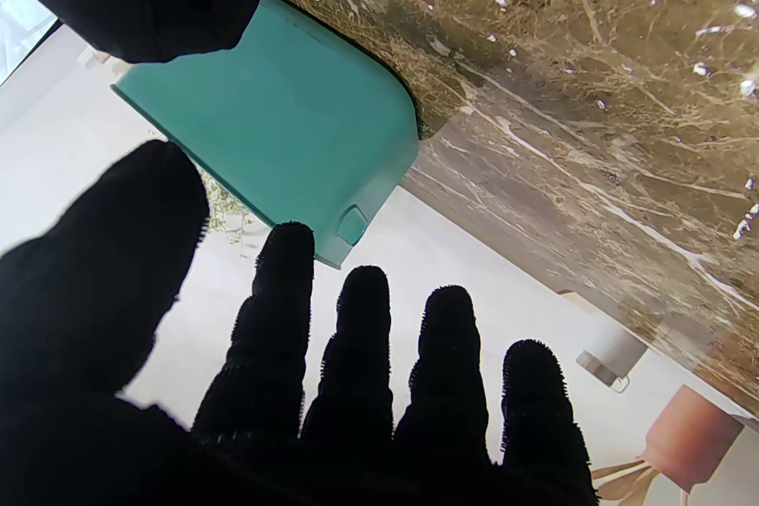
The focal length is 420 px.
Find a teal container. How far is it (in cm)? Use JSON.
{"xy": [287, 113], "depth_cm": 31.7}
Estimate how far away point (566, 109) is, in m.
0.222
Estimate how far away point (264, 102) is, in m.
0.323
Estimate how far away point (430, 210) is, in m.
0.642
